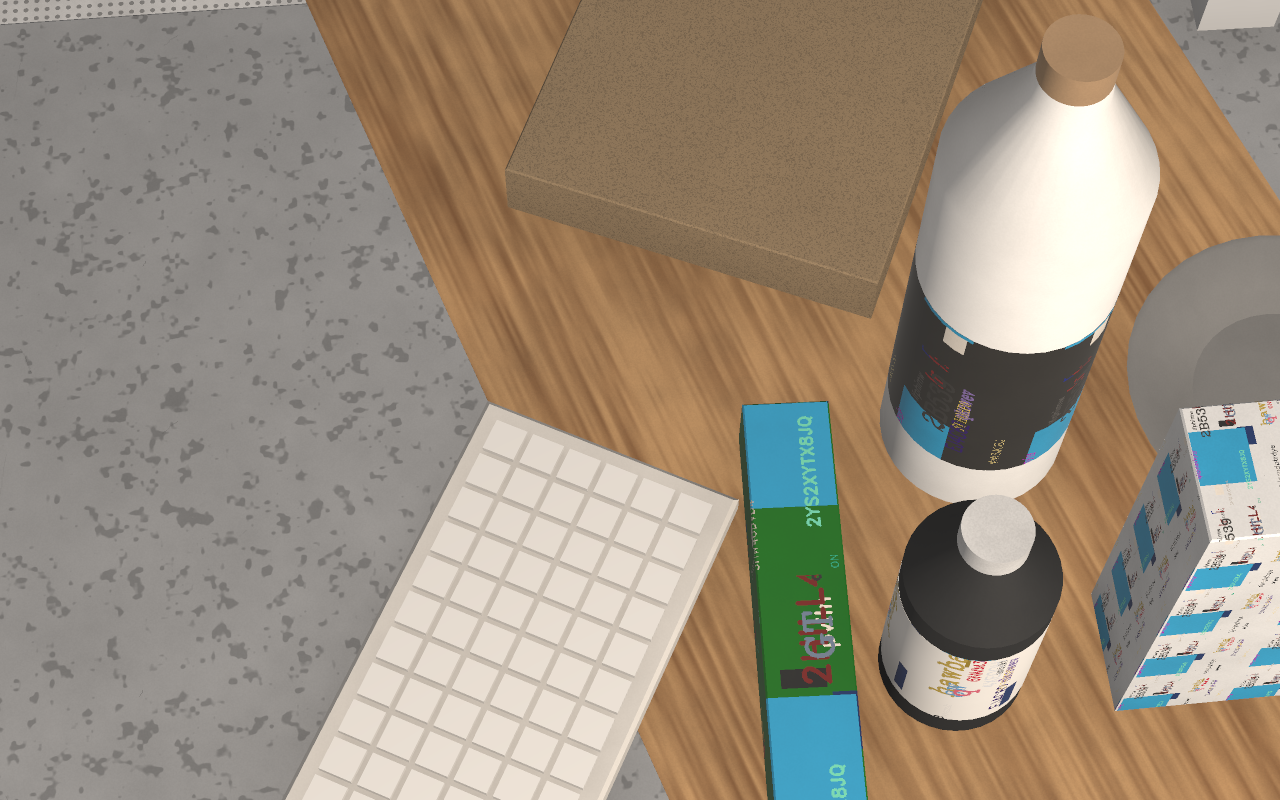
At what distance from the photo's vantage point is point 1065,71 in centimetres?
85.4

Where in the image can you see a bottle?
[968, 612]

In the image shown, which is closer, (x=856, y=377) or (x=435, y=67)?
(x=856, y=377)

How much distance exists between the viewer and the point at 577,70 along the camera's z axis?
1.183 m

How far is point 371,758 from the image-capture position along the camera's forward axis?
1.042 meters

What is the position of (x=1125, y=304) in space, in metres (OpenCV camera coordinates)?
(0.241, -0.047, 1.167)

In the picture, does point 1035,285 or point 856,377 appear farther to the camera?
point 856,377

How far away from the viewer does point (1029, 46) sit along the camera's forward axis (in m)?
1.236

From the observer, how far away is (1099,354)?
115.4cm

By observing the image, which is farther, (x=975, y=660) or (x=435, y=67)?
(x=435, y=67)

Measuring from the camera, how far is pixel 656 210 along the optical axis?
1.147 meters

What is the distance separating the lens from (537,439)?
111.2cm

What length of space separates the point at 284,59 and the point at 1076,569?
48.4 cm

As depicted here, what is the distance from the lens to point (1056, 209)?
0.896m

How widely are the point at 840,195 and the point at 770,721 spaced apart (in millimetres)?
273

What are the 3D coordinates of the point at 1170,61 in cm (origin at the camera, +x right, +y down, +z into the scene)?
(27.8, -17.7, 123.2)

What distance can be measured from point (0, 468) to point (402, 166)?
251 mm

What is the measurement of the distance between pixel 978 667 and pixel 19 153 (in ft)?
1.835
